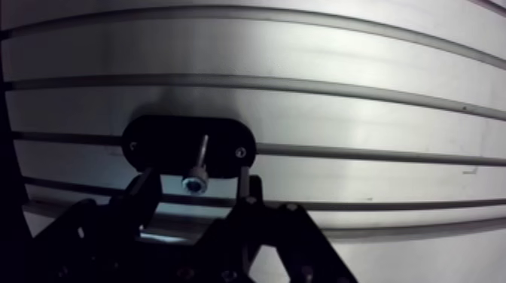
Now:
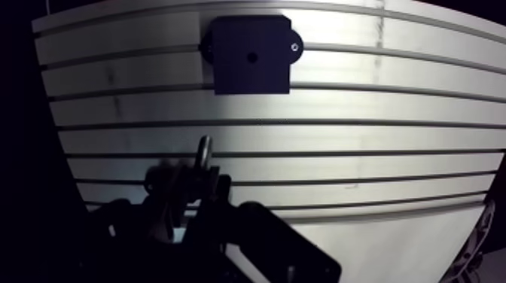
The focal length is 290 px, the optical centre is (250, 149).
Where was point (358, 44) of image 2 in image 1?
out of view
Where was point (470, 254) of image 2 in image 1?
out of view
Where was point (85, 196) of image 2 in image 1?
[27, 170]
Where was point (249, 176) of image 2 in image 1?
[333, 138]
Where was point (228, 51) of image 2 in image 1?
out of view
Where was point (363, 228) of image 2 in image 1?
[469, 243]
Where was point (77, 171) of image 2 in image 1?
[19, 119]
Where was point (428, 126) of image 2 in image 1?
out of view
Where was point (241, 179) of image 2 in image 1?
[317, 143]
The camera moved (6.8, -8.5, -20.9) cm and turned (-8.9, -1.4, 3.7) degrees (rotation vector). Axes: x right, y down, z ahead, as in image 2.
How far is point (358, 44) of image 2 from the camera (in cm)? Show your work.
In image 1: out of view, so can't triangulate
Depth ≈ 31.8 cm
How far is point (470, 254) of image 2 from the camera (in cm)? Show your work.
In image 1: out of view, so can't triangulate
Depth ≈ 50.6 cm
